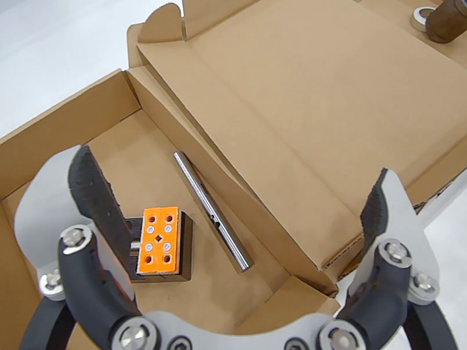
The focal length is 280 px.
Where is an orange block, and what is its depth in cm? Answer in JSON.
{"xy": [159, 256], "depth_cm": 23.1}
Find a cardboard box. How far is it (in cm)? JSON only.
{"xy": [308, 81], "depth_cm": 30.4}
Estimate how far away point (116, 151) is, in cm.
34.5
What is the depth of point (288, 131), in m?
0.277
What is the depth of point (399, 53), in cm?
30.7
